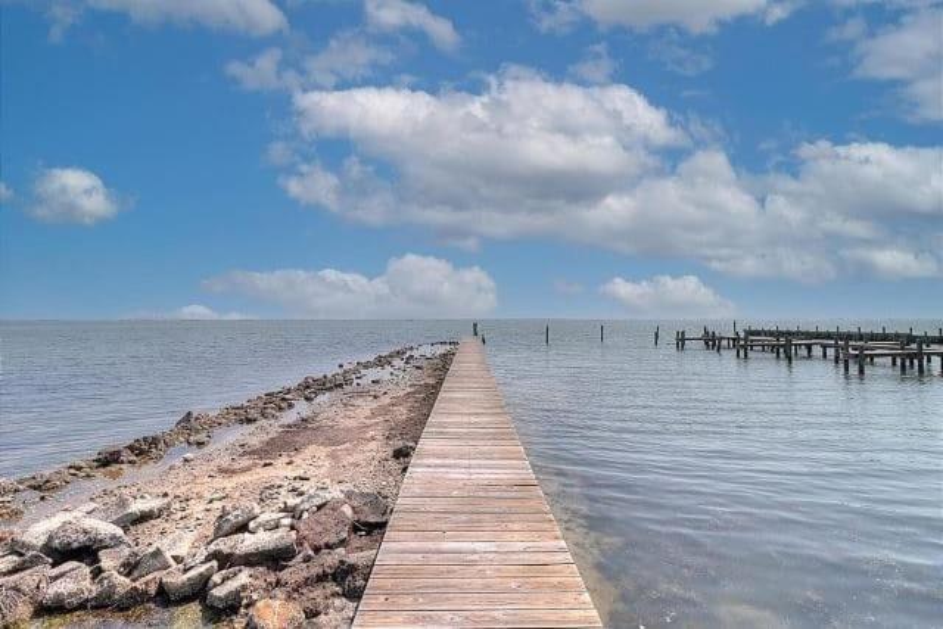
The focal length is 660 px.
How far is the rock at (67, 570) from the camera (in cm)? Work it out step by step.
Endpoints: (48, 578), (83, 563)
True size ≈ 40.3 cm
Size in the image = √((83 − 48)² + (578 − 563)²) = 38 px
Distance = focal length × true size ÷ size in the image = 660 × 40.3 ÷ 38 = 699.9 cm
